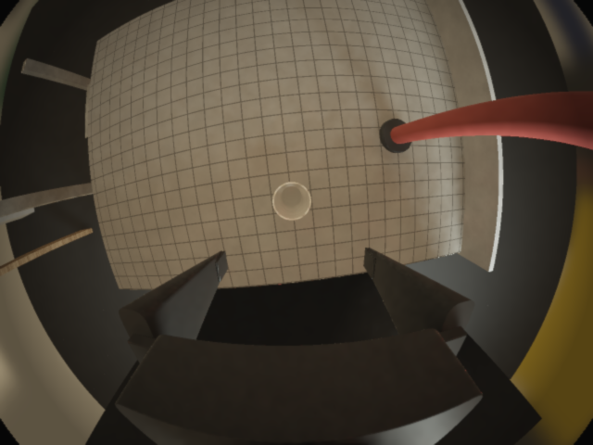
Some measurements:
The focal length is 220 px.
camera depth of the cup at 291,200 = 0.532 m
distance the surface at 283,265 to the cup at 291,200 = 0.173 m
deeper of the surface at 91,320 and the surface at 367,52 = The surface at 91,320
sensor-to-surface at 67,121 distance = 1.046 m
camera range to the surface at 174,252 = 0.557 m
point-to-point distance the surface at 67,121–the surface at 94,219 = 0.983 m
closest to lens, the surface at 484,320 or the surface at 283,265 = The surface at 283,265
